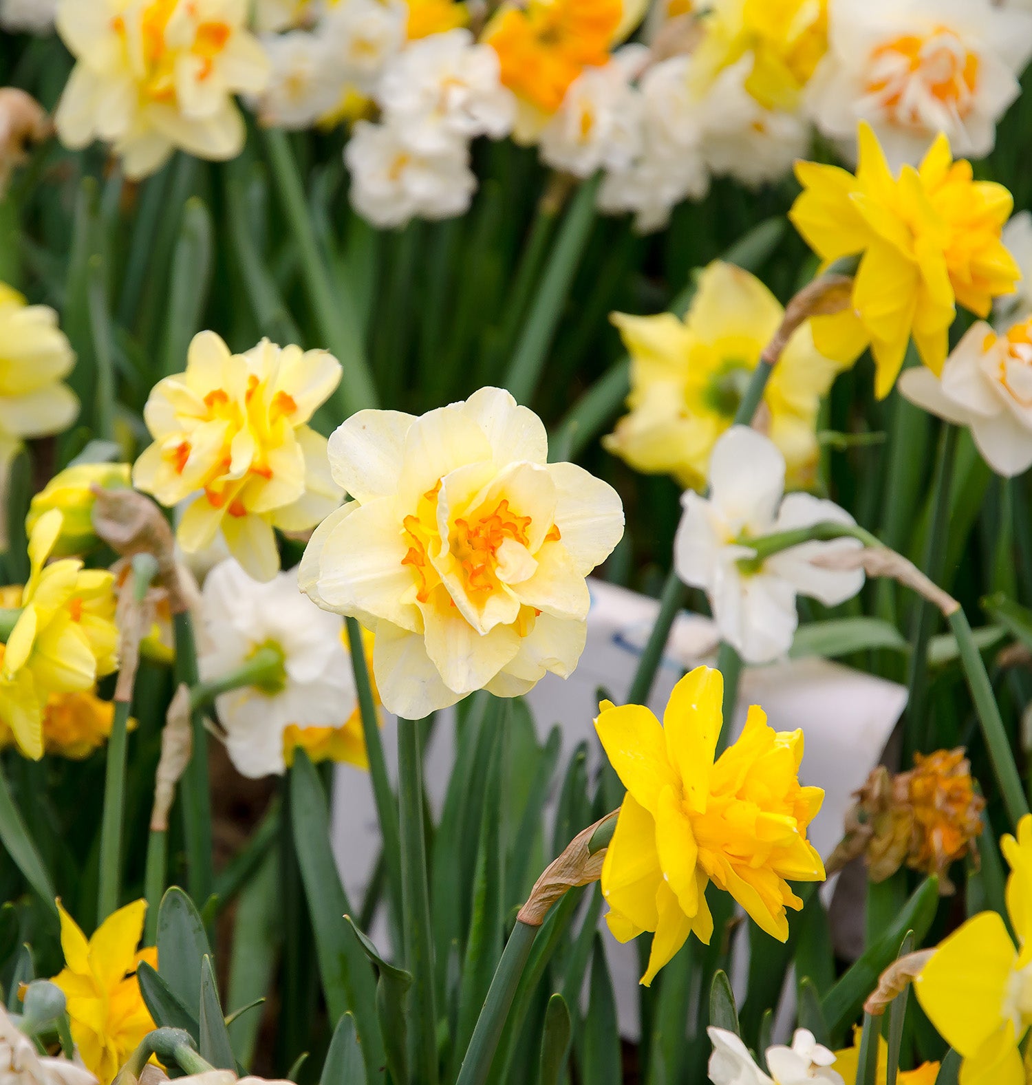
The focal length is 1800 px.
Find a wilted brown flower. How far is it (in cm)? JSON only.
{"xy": [914, 818], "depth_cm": 56.8}
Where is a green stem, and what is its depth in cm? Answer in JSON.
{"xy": [932, 575], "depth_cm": 63.9}
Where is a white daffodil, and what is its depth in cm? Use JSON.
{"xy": [462, 548], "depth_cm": 43.7}
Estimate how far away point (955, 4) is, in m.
0.702
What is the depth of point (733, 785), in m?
0.438
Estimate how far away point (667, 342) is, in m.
0.749
